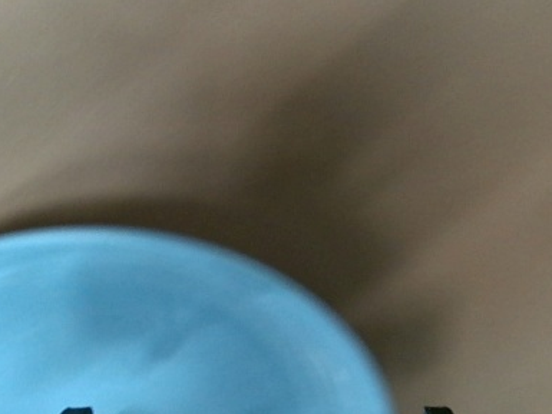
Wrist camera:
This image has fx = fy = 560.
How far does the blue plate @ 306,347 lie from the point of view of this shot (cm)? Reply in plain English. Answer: That's 18.4 cm.
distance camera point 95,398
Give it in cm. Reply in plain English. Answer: It's roughly 19.1 cm from the lens.
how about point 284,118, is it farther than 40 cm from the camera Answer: no
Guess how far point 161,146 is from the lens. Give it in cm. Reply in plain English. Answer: I'd say 16.8 cm.
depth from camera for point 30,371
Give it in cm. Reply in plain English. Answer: 18.5 cm, roughly.
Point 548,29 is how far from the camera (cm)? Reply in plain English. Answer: Close to 16.7 cm.
